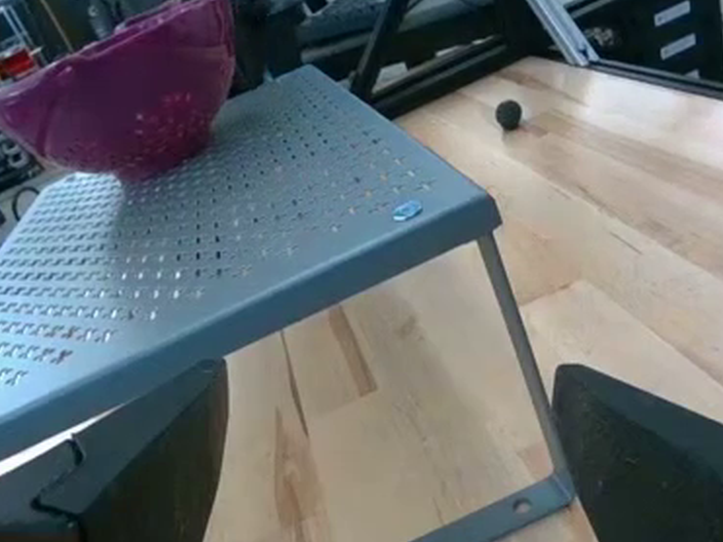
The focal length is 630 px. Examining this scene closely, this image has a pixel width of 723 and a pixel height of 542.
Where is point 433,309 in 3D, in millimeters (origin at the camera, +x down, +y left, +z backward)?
(23, -44, -390)

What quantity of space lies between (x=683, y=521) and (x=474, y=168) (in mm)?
482

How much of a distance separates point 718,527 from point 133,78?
28.1 cm

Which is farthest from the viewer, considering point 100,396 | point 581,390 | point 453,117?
point 453,117

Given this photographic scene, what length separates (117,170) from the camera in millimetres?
307

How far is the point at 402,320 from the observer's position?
0.392 m

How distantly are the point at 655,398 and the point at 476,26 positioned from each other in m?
0.791

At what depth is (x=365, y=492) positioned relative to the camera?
295 mm

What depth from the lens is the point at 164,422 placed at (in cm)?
7.8

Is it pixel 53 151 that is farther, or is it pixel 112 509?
pixel 53 151

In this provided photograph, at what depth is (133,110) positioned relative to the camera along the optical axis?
288 mm

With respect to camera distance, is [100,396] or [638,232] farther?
[638,232]

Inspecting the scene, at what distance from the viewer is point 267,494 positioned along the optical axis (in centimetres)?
31.3

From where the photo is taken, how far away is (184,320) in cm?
17.4

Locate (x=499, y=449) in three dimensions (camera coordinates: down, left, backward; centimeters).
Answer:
(8.2, -6.3, -29.0)

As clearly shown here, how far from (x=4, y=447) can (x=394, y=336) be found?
248mm

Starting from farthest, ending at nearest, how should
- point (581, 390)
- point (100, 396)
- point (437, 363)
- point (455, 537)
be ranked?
point (437, 363)
point (455, 537)
point (100, 396)
point (581, 390)

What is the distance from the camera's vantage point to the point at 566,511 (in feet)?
0.817

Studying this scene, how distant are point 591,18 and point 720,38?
215 mm

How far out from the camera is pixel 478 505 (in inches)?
10.60

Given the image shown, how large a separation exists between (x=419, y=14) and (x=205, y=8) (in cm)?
58.0

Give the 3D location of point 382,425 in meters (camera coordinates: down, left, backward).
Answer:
(0.080, -0.011, -0.327)
